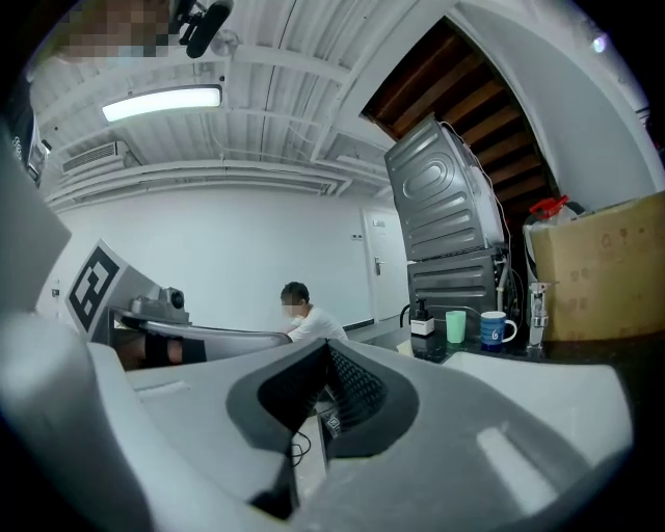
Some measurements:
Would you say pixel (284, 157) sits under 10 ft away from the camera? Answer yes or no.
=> yes
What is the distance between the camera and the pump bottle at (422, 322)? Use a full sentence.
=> The pump bottle at (422, 322) has a depth from the camera of 1.6 ft.
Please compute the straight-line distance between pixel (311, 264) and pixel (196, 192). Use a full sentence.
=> Pixel (311, 264) and pixel (196, 192) are 6.3 ft apart.
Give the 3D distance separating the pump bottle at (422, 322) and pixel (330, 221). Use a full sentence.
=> Pixel (330, 221) lies at a distance from the pump bottle at (422, 322) of about 7.0 ft.
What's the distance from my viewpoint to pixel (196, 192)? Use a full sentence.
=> The photo places pixel (196, 192) at a depth of 5.5 ft.
